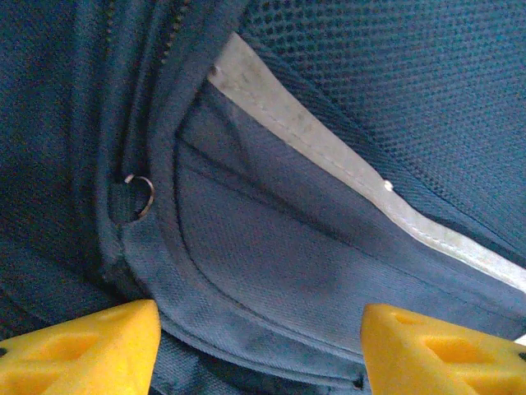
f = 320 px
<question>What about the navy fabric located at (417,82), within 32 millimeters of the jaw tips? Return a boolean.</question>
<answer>false</answer>
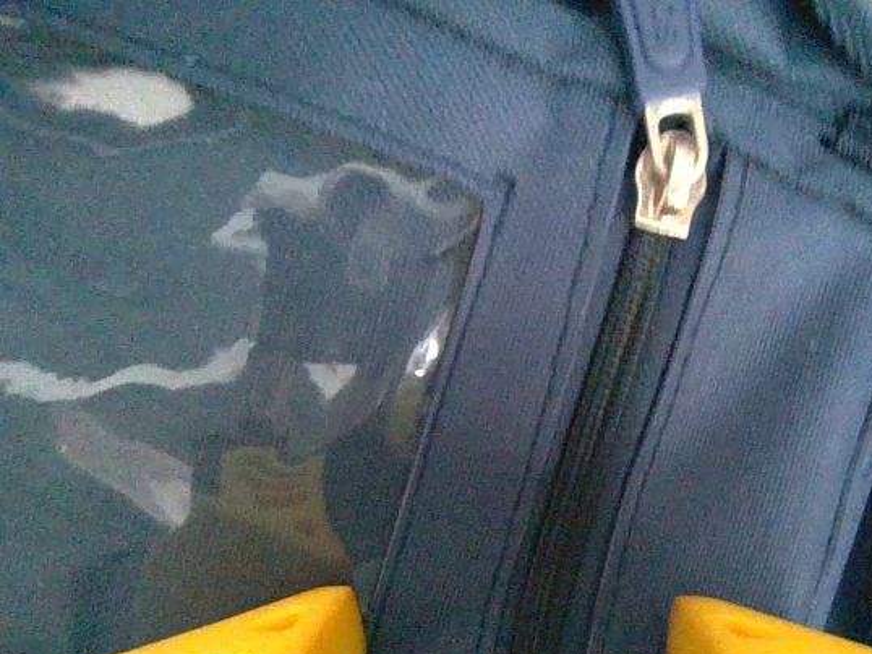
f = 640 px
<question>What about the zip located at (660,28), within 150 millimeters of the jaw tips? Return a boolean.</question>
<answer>true</answer>
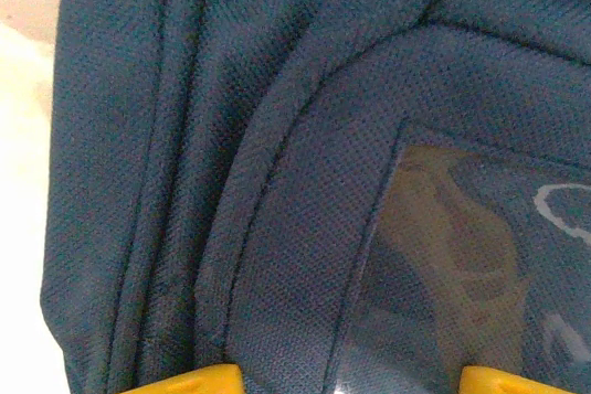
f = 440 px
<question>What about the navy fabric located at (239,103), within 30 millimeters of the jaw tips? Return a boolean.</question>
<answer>false</answer>
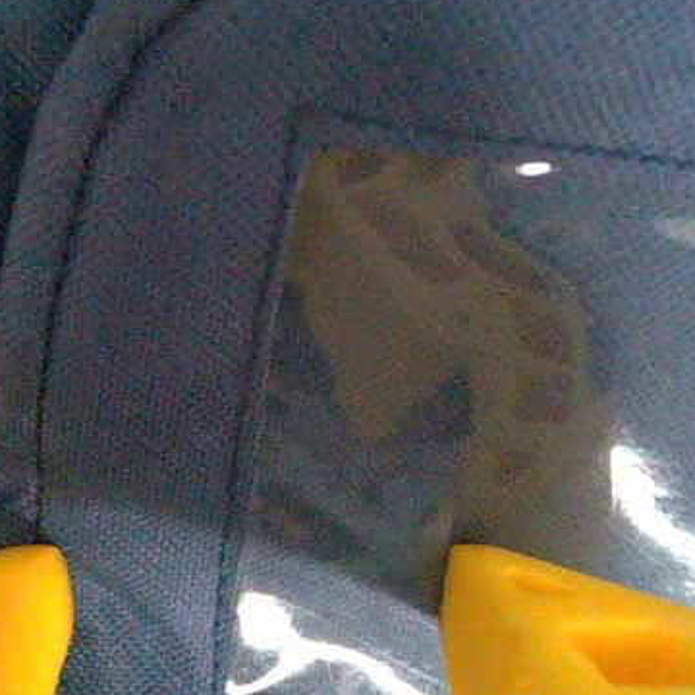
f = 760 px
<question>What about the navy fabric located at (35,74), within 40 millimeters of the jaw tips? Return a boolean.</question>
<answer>false</answer>
